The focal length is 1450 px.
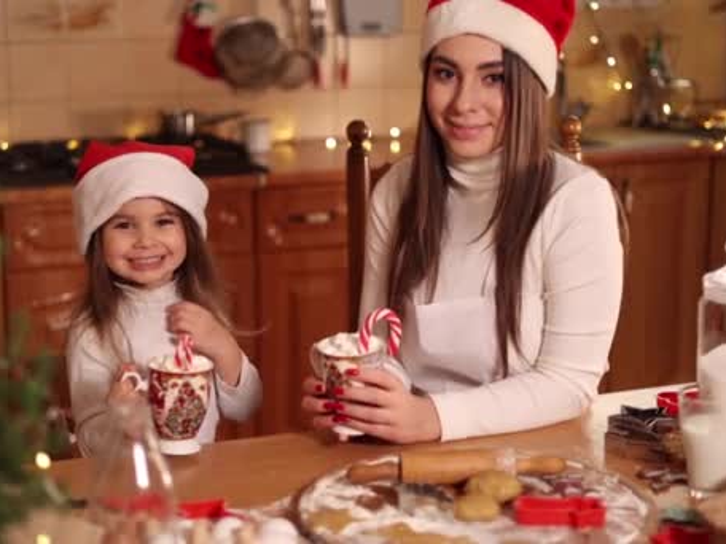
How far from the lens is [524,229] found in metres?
2.02

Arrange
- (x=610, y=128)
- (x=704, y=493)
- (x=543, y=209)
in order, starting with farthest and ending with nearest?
(x=610, y=128) → (x=543, y=209) → (x=704, y=493)

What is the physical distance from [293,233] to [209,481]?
1.87 meters

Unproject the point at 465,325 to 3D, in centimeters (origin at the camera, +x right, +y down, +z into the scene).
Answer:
(14, 8, 206)

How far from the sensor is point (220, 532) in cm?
135

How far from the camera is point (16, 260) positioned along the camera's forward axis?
3.20 metres

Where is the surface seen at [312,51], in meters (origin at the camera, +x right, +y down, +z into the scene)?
(-0.13, -0.59, 3.88)

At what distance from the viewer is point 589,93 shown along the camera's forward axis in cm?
421

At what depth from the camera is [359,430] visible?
1.70m

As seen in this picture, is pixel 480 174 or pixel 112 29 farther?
pixel 112 29

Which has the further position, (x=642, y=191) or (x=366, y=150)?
(x=642, y=191)

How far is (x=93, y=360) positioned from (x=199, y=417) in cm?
42

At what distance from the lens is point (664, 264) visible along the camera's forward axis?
12.8 ft

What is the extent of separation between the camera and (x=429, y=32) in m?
2.08

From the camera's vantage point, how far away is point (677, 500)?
155cm

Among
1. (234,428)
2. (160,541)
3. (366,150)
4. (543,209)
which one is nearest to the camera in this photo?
(160,541)

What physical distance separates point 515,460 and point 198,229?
29.2 inches

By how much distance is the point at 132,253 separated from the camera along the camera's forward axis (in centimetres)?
201

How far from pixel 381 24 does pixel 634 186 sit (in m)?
0.80

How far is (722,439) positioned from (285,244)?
77.9 inches

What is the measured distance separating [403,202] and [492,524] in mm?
826

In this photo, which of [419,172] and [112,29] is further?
[112,29]

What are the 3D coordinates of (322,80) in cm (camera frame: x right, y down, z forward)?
(-11, -52, 390)
